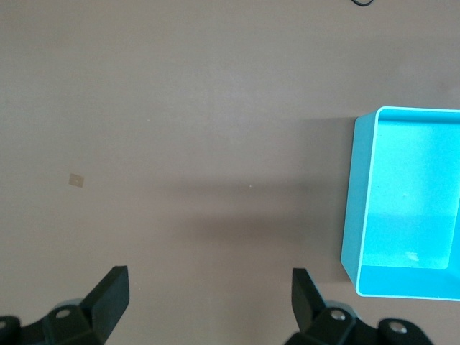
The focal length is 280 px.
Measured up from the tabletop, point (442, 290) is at 7.8 cm.
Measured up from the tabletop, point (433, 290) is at 7.9 cm.
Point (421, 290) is 8.0 cm above the tabletop.
